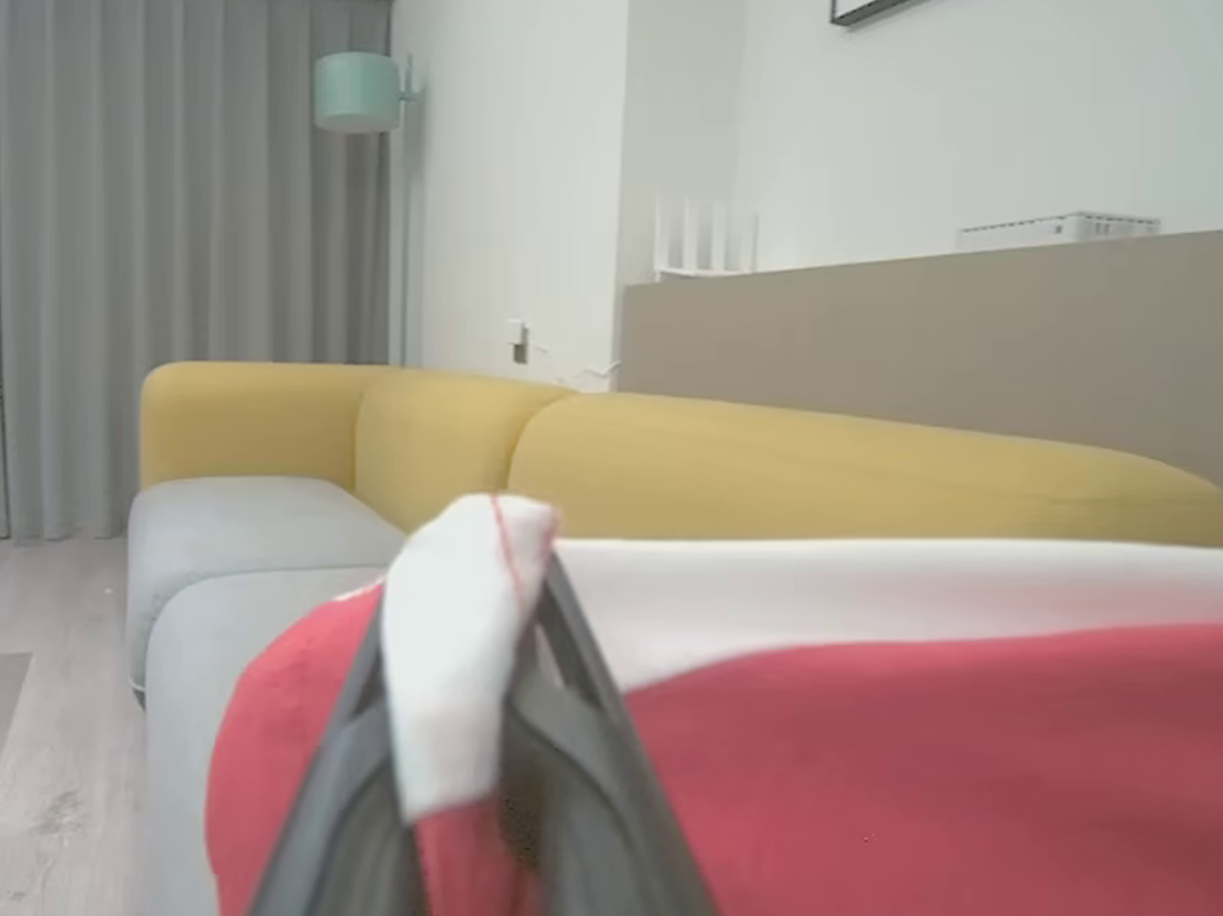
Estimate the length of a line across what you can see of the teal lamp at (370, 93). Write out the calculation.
True size ≈ 34.1 cm
Opposite edges: (315, 93), (416, 93)
Apparent size = 416 − 315 = 101 px
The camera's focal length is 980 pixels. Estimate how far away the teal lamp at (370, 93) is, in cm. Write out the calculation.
Distance = focal length × true size ÷ apparent size = 980 × 34.1 ÷ 101 = 330.9 cm
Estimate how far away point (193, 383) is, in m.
2.829
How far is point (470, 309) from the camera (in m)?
2.979
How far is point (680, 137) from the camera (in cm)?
204.7
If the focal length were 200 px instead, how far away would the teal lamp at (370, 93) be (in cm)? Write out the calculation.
Distance = focal length × true size ÷ apparent size = 200 × 34.1 ÷ 101 = 67.5 cm
